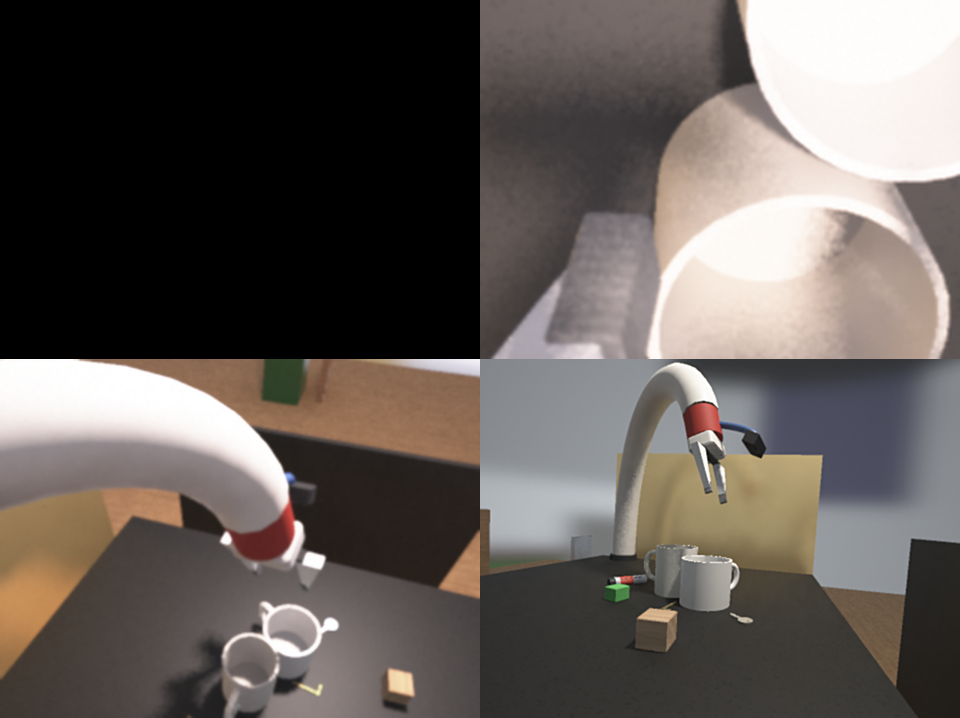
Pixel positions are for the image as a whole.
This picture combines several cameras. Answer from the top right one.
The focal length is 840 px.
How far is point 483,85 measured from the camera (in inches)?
11.70

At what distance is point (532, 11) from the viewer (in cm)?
28.7

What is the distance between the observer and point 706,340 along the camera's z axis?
0.279 meters

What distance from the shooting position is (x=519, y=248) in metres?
0.324

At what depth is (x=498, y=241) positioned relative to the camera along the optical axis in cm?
32.2
